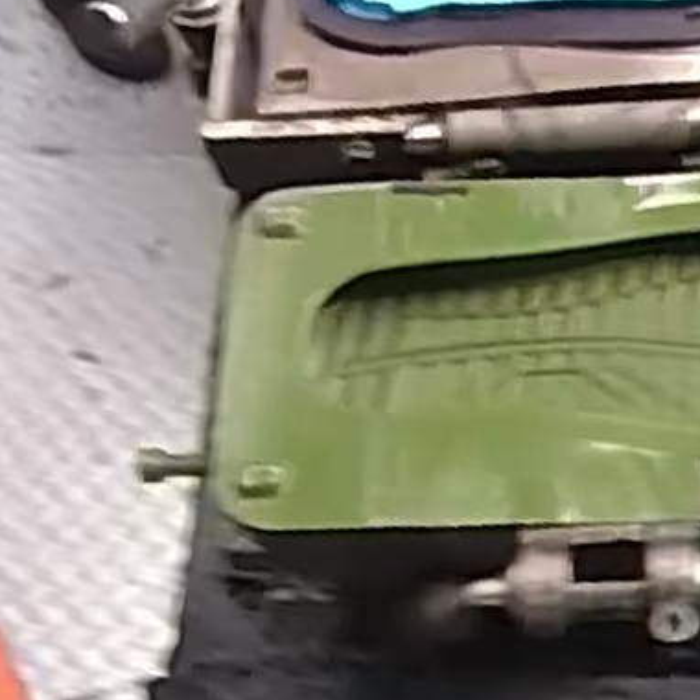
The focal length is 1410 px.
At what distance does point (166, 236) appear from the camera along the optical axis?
69.04 inches

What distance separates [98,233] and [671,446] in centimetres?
128.7

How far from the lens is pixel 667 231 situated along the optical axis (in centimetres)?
64.0

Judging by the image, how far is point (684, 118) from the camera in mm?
646

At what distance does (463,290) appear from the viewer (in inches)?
26.01

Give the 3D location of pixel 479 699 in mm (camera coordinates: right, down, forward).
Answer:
(63, 168, 677)

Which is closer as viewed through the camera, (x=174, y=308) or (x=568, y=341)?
(x=568, y=341)

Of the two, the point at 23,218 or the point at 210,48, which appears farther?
the point at 23,218

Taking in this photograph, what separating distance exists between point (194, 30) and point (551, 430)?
12.51 inches

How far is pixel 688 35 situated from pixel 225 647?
383mm

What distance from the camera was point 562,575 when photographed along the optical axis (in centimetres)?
54.6

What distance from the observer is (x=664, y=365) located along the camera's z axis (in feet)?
2.046

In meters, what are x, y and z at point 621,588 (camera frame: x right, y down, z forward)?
(0.105, 0.092, 0.537)

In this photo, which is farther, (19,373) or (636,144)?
(19,373)

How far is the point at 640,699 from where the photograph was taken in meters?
0.669

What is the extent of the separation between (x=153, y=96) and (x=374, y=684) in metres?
1.277

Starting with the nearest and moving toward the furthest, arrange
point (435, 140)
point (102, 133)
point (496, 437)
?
point (496, 437) → point (435, 140) → point (102, 133)

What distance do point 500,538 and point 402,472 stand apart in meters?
0.051

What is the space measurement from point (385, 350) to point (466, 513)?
111 mm

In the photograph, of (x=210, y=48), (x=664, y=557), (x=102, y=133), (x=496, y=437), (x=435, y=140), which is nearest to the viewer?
(x=664, y=557)

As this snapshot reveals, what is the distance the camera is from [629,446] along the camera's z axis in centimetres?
58.1

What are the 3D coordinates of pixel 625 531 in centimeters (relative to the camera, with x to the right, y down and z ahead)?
(11.1, 7.3, 56.1)

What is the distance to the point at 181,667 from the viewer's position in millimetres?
730
